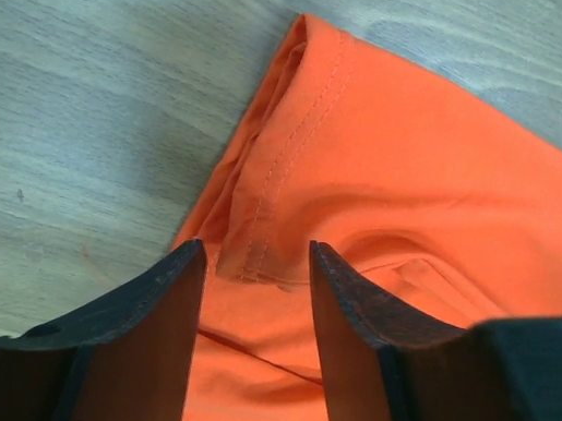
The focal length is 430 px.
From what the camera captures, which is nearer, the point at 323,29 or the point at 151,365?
the point at 151,365

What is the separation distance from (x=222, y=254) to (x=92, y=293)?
0.191ft

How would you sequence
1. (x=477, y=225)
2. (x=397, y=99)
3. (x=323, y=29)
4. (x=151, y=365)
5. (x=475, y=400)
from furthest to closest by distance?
1. (x=477, y=225)
2. (x=397, y=99)
3. (x=323, y=29)
4. (x=151, y=365)
5. (x=475, y=400)

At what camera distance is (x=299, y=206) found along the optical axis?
0.571 ft

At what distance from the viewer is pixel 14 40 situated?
13.7 cm

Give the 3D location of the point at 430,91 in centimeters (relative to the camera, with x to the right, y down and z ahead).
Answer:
(5.9, -4.7, 16.8)

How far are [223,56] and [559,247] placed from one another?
18.4 cm

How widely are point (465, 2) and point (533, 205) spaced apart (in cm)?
9.7

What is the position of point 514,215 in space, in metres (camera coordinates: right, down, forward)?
(0.108, 0.002, 0.199)

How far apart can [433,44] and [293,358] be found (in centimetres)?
15.2

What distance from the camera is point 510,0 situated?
0.538 feet

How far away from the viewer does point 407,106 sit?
16.8 centimetres

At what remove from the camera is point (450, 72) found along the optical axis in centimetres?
17.1

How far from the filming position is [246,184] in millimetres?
163

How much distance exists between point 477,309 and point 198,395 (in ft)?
0.475

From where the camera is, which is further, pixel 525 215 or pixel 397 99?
pixel 525 215

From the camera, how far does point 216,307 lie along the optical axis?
0.628 feet

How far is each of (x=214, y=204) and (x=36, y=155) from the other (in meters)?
0.067

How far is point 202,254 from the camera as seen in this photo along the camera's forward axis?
14.9cm

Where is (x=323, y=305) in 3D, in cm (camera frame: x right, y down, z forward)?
(1.1, 2.6, 11.6)

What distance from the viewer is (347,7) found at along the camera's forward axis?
6.03 inches

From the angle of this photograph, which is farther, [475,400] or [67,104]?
[67,104]

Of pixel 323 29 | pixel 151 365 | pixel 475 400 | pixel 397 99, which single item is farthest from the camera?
pixel 397 99
